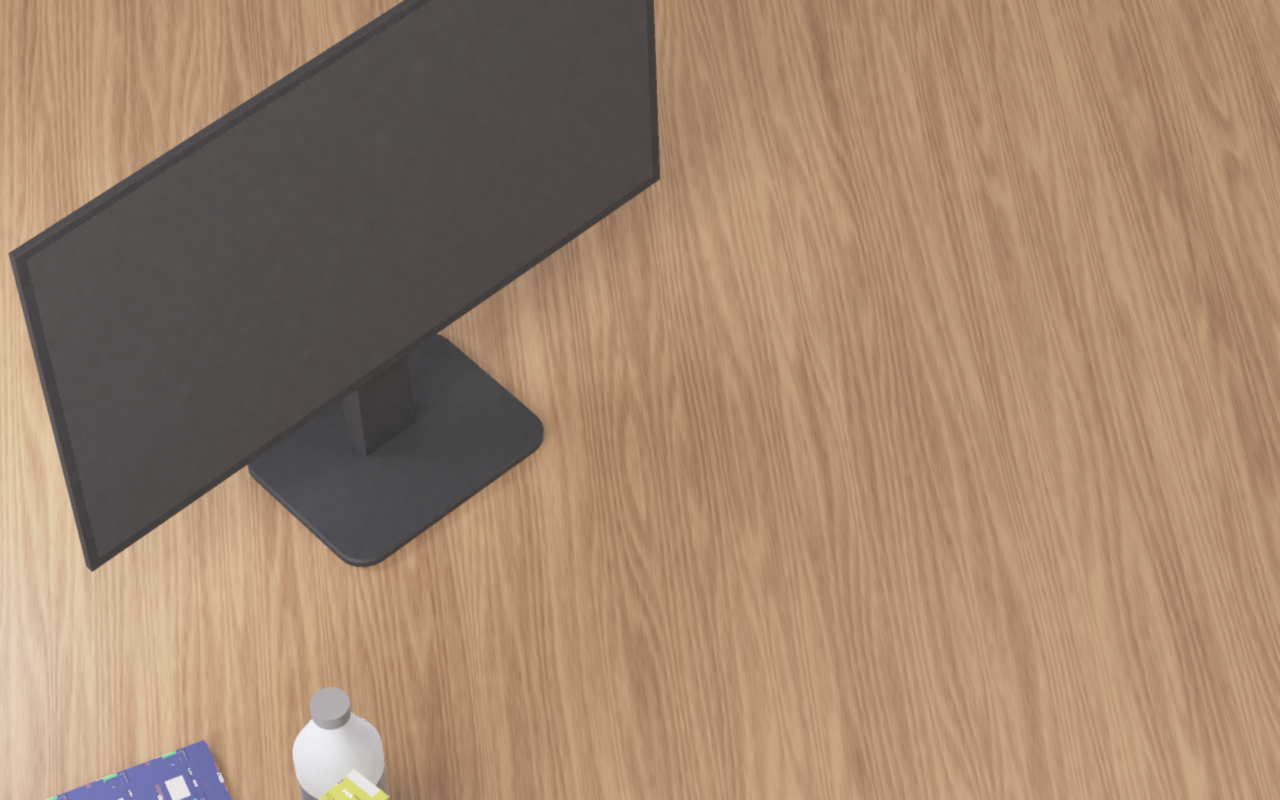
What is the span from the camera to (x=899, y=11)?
3438 mm

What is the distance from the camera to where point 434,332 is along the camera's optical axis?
304.6cm

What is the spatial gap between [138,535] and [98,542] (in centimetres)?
4.4

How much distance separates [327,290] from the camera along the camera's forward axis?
290.0 cm

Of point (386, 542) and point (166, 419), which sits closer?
point (166, 419)

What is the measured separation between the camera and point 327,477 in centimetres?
309.1

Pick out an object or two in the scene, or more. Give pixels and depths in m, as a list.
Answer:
- monitor (336, 272): 2.894 m

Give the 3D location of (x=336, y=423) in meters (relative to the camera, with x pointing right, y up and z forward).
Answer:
(-0.263, -0.020, 3.128)

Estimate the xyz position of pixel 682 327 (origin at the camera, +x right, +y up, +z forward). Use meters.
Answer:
(0.038, 0.064, 3.198)

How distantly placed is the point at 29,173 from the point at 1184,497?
110.3cm

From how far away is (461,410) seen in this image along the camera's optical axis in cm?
313.3

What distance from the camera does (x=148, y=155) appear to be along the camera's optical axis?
10.985 ft

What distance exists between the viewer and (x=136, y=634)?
3005mm

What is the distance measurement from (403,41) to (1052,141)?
2.584ft

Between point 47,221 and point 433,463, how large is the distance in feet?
1.544

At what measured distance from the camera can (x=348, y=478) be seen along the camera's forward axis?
3.089 m

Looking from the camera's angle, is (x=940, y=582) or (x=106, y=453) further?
(x=940, y=582)

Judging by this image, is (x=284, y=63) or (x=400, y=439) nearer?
(x=400, y=439)
